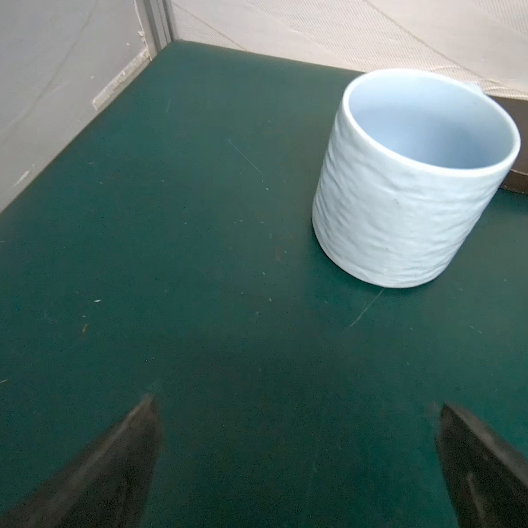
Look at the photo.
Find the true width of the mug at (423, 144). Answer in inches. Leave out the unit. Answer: 3.3
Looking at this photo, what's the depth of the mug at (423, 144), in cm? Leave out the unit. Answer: 19.8
